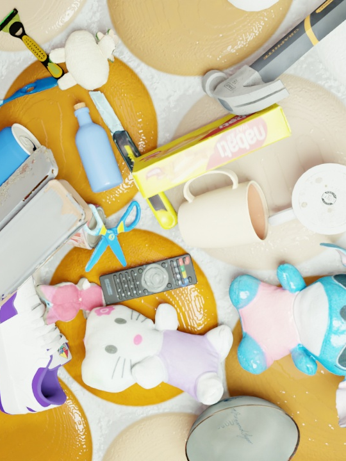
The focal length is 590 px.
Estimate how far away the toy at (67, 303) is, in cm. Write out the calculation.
Opposite edges: (42, 300), (102, 289)
Actual size ≈ 9.2 cm
Size in the image = √((102 - 42)² + (300 - 289)²) = 61 px
Distance from the camera = focal length · actual size / size in the image = 590 · 9.2 / 61 = 89.0 cm
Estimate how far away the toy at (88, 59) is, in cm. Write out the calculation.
Opposite edges: (49, 57), (114, 57)
Actual size ≈ 9.5 cm
Size in the image = 114 - 49 = 65 px
Distance from the camera = focal length · actual size / size in the image = 590 · 9.5 / 65 = 86.2 cm
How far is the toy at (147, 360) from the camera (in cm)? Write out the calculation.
Opposite edges: (83, 340), (225, 358)
Actual size ≈ 20.1 cm
Size in the image = √((225 - 83)² + (358 - 340)²) = 143 px
Distance from the camera = focal length · actual size / size in the image = 590 · 20.1 / 143 = 82.9 cm
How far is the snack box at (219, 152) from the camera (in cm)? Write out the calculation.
Opposite edges: (134, 181), (284, 114)
Actual size ≈ 21.4 cm
Size in the image = √((284 - 134)² + (181 - 114)²) = 164 px
Distance from the camera = focal length · actual size / size in the image = 590 · 21.4 / 164 = 77.0 cm
